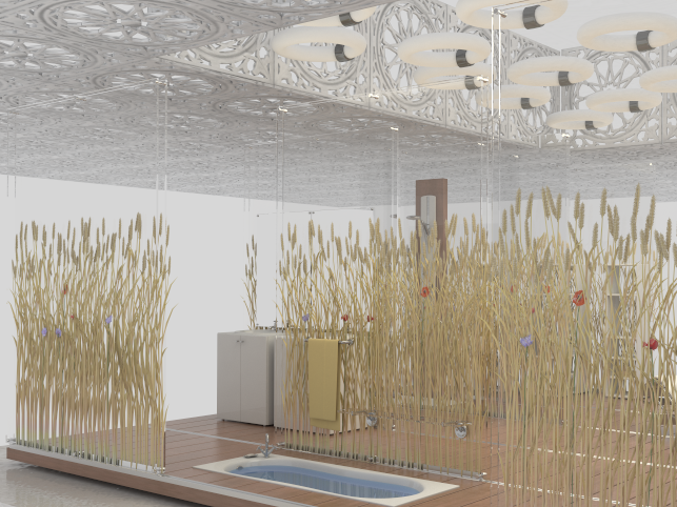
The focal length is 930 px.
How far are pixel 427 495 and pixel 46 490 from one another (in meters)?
2.66

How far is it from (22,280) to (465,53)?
3855 mm

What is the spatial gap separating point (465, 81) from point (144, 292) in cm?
252

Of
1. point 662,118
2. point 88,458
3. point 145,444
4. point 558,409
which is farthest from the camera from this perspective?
point 88,458

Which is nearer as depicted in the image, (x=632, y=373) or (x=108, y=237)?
(x=632, y=373)

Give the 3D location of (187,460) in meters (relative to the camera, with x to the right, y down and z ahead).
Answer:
(-1.07, 1.47, 6.61)

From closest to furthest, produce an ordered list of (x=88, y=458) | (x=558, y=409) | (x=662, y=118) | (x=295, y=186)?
(x=662, y=118) < (x=558, y=409) < (x=88, y=458) < (x=295, y=186)

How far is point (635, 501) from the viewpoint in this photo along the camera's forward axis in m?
4.02

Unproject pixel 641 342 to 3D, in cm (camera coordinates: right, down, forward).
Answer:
(131, 38, 402)

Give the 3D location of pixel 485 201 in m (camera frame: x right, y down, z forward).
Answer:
(0.95, -0.34, 6.05)

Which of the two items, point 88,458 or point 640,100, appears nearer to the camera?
point 640,100

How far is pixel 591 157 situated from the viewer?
13.8ft

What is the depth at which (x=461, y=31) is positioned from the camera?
31.2 ft

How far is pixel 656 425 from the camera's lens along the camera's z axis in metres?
3.97

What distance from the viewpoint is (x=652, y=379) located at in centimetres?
399

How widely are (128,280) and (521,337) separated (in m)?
2.96

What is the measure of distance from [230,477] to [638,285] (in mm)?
3122

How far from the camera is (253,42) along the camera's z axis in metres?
7.19

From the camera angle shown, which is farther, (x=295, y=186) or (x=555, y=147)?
(x=295, y=186)

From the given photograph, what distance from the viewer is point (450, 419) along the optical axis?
20.0 feet

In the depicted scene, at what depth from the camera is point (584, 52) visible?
4.23m

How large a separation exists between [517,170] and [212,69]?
3146mm

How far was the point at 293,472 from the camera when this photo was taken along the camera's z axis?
6390mm
